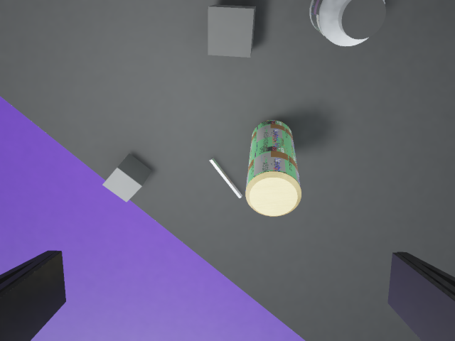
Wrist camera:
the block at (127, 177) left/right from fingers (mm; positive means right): -137
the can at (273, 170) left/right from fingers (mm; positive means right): +42
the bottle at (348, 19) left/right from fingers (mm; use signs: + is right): +88
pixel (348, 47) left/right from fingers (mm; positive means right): +134
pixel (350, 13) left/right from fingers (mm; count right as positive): +88
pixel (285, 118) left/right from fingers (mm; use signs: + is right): +74
